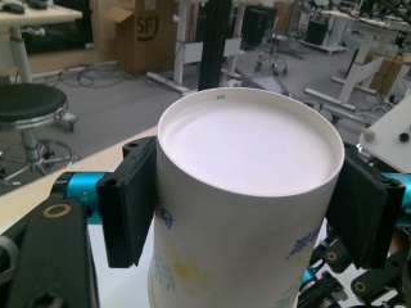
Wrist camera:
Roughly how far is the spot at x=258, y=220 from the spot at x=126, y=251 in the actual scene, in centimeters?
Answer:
3.9 centimeters
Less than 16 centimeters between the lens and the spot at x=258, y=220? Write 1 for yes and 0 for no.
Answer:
1
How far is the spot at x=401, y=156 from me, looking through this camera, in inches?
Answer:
4.9 inches
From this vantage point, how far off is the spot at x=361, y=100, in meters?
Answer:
2.706 meters
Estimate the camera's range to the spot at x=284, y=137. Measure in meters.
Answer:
0.096 meters
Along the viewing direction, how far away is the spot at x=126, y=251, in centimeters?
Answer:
8.1 centimeters
